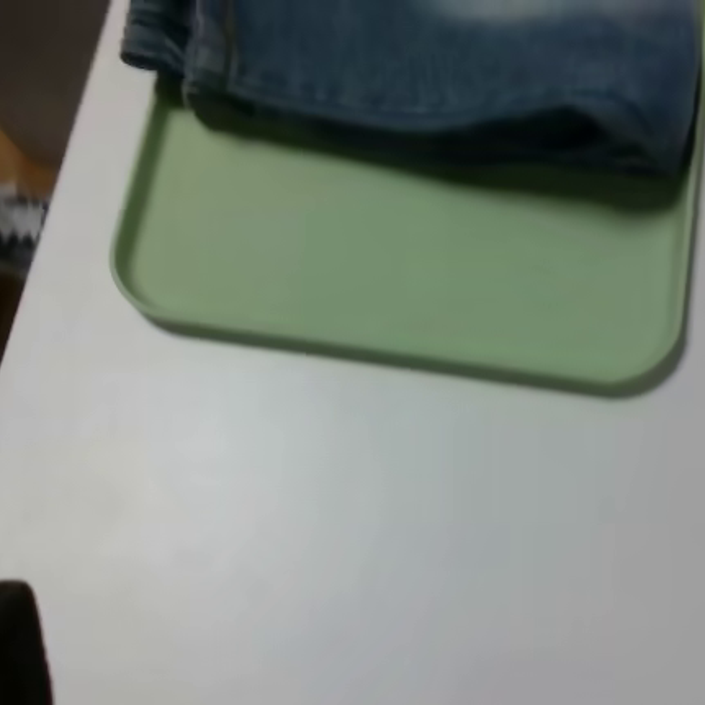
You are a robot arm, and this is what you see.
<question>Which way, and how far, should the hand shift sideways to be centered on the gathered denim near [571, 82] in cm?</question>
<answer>6.6 cm right</answer>
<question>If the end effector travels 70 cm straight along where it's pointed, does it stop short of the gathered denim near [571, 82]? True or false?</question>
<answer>false</answer>
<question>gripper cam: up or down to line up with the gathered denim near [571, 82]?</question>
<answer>up</answer>
